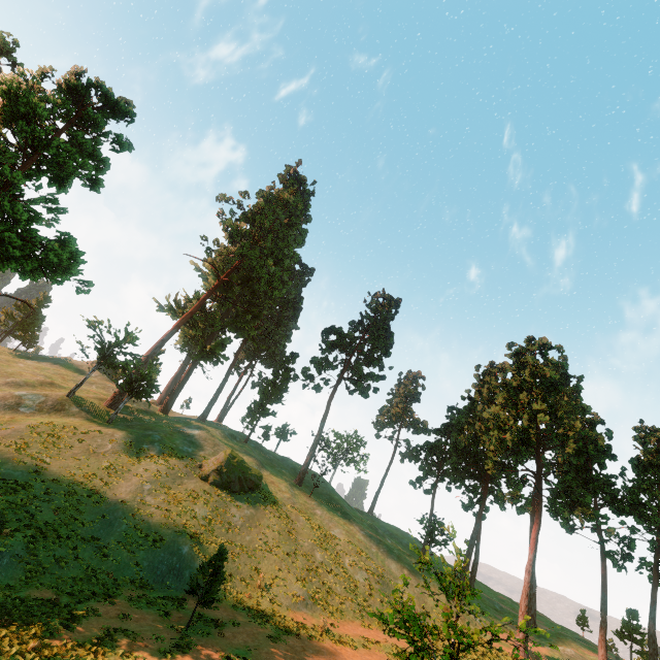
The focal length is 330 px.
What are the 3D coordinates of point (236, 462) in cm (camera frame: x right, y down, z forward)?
(-923, 1310, 3262)

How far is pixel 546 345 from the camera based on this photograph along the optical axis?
39344 millimetres

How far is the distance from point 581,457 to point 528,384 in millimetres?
7928

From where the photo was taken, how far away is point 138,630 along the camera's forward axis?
14.7m

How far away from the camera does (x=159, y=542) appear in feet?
72.0

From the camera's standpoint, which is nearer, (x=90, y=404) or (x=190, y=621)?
(x=190, y=621)

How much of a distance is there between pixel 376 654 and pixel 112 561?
17.0 m

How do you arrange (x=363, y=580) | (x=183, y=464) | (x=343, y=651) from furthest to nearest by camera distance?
(x=183, y=464) > (x=363, y=580) > (x=343, y=651)

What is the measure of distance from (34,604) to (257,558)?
1451 centimetres

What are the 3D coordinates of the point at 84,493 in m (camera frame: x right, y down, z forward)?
(-17.25, 11.46, 23.14)

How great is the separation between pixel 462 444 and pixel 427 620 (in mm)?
19319

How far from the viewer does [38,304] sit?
5612 centimetres

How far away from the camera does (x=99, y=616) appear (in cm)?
1497

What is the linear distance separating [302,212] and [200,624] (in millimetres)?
52049

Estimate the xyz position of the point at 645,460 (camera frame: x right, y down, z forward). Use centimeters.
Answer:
(3577, 1481, 3747)

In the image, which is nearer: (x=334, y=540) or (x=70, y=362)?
(x=334, y=540)

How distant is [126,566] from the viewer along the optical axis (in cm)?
1956

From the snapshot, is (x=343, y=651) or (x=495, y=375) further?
(x=495, y=375)

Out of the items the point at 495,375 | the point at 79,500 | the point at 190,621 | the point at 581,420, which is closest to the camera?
the point at 190,621

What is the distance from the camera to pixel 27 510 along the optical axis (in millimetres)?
19719

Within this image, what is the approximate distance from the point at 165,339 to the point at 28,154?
31907mm

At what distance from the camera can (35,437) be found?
2672cm

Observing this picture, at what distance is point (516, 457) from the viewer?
4206 cm
